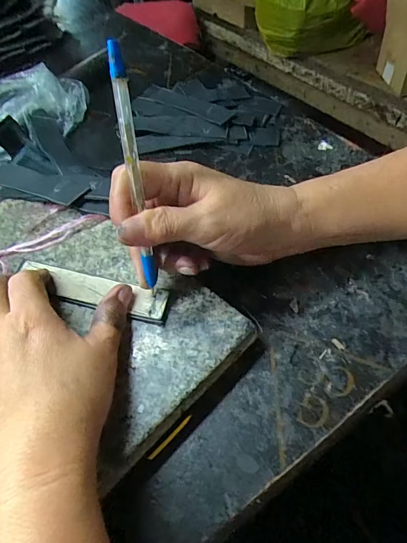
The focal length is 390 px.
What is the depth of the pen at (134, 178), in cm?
22.6
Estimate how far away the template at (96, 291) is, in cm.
27.8
